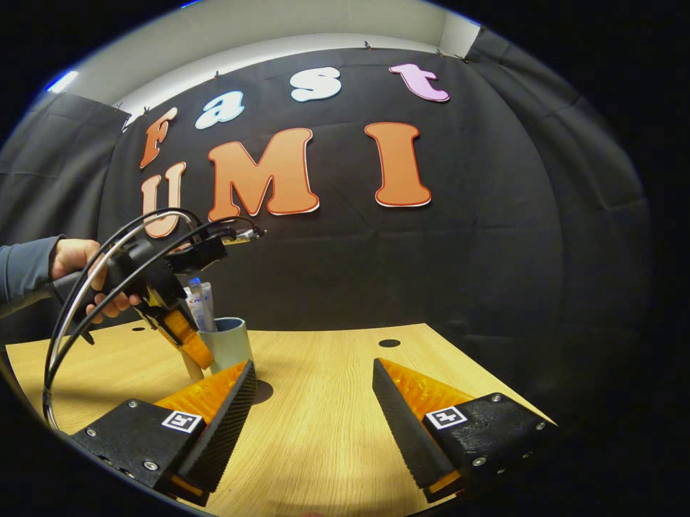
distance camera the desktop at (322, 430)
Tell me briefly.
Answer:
Estimated at 210 mm.
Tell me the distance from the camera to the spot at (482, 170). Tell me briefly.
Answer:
The camera is 582 mm from the spot at (482, 170).
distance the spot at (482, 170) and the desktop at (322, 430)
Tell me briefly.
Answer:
roughly 811 mm
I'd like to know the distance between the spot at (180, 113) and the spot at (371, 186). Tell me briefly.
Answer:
Looks like 998 mm.
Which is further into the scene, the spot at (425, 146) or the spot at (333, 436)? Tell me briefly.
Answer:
The spot at (425, 146) is the more distant one.
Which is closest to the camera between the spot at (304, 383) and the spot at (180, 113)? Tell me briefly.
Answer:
The spot at (304, 383) is closer to the camera.
